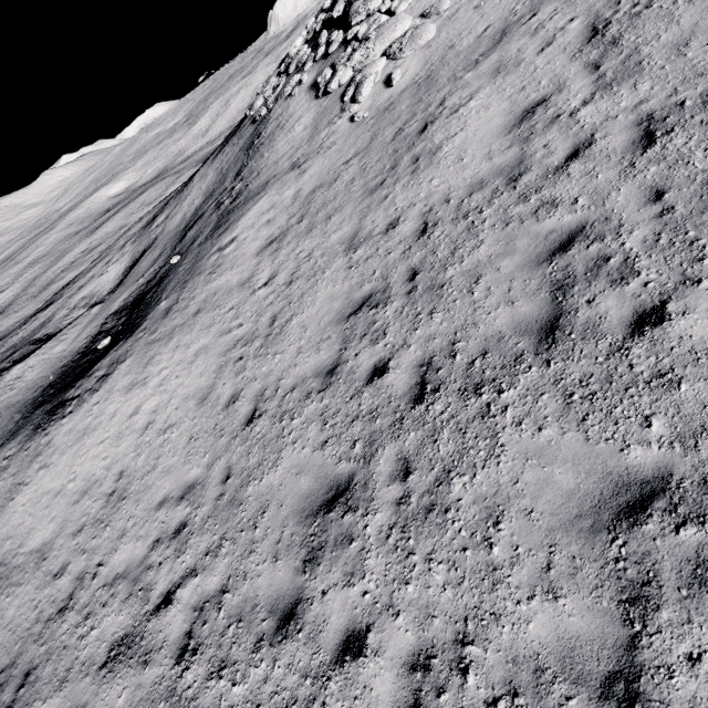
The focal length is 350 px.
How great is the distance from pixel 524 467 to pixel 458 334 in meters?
2.47

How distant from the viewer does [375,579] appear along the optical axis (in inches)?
195

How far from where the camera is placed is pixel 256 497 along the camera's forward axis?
682 cm

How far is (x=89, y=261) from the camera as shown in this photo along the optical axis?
7150 cm

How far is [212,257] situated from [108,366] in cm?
573

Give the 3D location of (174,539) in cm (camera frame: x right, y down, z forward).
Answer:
(-376, 388, 741)

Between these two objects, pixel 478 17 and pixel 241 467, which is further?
pixel 478 17

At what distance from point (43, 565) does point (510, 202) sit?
1409 cm

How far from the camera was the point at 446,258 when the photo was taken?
7.35 m

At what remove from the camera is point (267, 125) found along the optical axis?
19.1m

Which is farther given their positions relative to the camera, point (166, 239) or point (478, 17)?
point (166, 239)

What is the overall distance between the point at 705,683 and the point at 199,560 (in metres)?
7.13

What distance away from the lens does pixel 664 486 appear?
3859mm

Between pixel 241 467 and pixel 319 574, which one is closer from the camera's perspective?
pixel 319 574

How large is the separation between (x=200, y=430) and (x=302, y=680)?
5.71 metres

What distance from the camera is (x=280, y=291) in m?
10.3

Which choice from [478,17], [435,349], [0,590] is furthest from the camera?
[478,17]

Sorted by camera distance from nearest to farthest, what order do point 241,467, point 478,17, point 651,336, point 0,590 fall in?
1. point 651,336
2. point 241,467
3. point 0,590
4. point 478,17

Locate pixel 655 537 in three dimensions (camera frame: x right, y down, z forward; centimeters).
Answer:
(315, 192, 370)

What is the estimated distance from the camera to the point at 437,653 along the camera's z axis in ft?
13.7

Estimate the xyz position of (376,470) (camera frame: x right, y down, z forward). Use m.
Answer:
(0.37, 1.91, 5.78)

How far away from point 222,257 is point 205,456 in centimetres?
821

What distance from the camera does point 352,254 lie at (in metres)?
9.23
